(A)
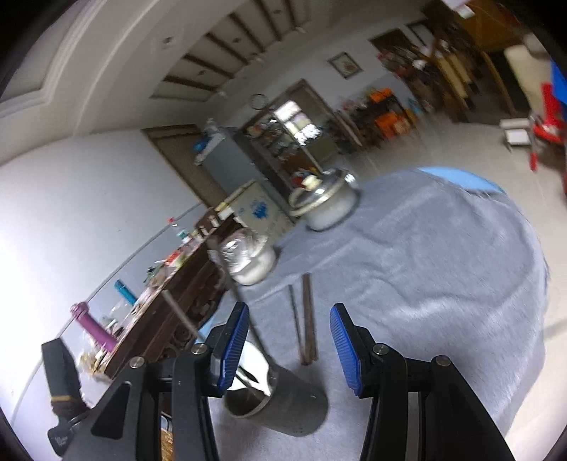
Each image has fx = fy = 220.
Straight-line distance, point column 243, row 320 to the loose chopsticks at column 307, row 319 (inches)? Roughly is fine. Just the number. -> 12
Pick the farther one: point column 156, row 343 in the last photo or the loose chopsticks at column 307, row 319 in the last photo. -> point column 156, row 343 in the last photo
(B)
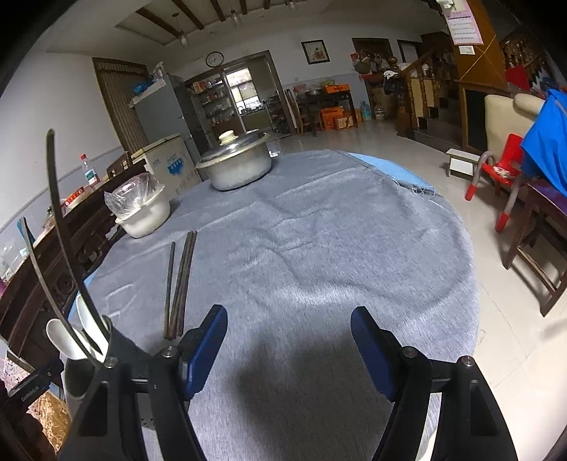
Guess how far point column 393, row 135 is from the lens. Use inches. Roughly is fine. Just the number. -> 102
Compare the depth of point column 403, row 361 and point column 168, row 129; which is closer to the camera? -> point column 403, row 361
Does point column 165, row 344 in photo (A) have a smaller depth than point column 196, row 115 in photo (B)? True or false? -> True.
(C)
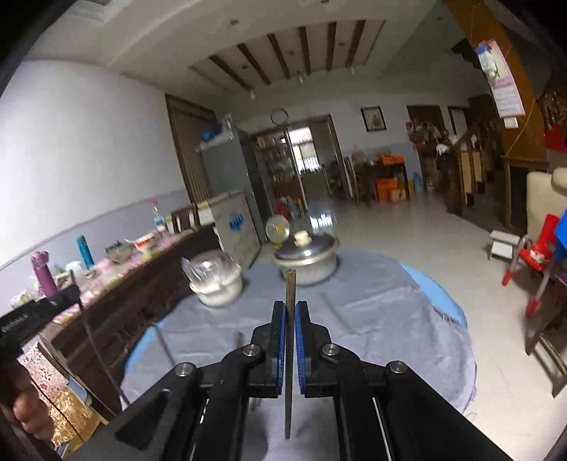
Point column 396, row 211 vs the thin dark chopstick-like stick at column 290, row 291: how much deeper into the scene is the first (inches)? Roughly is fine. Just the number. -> 121
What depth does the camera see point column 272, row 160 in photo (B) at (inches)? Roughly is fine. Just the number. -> 26
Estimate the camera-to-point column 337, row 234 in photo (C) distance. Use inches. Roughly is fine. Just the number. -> 112
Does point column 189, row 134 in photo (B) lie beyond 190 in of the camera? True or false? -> False.
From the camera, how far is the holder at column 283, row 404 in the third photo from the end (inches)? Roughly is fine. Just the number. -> 7
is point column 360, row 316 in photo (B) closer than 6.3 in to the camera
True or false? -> True.
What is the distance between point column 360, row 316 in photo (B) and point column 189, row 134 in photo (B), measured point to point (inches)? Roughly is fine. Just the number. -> 121
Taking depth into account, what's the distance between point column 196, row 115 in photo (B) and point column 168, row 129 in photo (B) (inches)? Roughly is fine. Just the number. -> 28
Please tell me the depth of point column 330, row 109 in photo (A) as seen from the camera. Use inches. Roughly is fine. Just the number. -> 150
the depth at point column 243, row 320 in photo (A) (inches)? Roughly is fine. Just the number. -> 4
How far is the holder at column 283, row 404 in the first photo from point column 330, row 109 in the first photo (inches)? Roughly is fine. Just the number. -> 192
